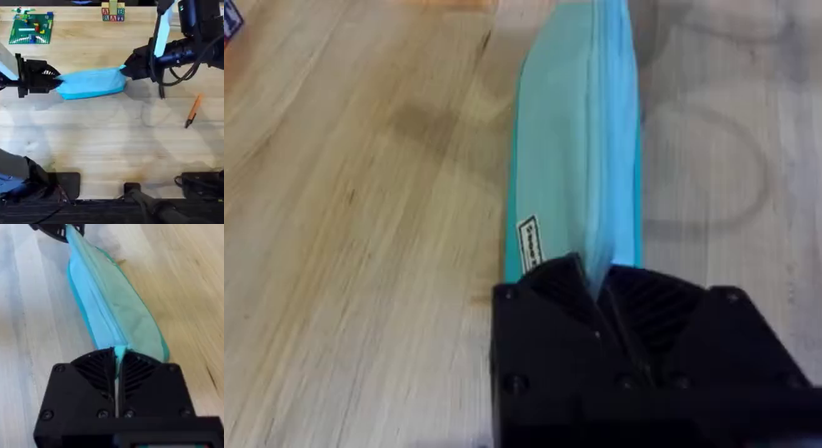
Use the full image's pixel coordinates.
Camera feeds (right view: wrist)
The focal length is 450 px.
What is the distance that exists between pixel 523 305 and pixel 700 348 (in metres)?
0.05

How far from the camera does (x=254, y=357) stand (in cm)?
25.9

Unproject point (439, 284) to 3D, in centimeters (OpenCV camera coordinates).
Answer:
(-5.3, 3.8, 28.0)

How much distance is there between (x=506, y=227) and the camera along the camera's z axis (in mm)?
289

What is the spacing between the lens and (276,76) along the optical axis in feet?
1.19

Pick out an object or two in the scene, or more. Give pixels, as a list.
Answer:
- small white label (528, 247)

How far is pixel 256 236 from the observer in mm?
296

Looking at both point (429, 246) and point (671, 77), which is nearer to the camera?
point (429, 246)

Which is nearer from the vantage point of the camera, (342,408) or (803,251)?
(342,408)

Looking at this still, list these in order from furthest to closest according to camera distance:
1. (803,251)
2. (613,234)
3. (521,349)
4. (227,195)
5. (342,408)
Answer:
(227,195)
(803,251)
(342,408)
(613,234)
(521,349)

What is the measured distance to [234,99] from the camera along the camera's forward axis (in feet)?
1.15

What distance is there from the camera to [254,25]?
0.39m

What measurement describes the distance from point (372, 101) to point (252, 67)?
4.59 inches

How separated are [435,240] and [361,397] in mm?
103

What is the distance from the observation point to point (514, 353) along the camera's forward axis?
113 mm

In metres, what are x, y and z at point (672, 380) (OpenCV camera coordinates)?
(0.033, 0.035, 0.103)

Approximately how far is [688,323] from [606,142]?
0.09 metres

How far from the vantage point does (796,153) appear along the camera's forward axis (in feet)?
1.06
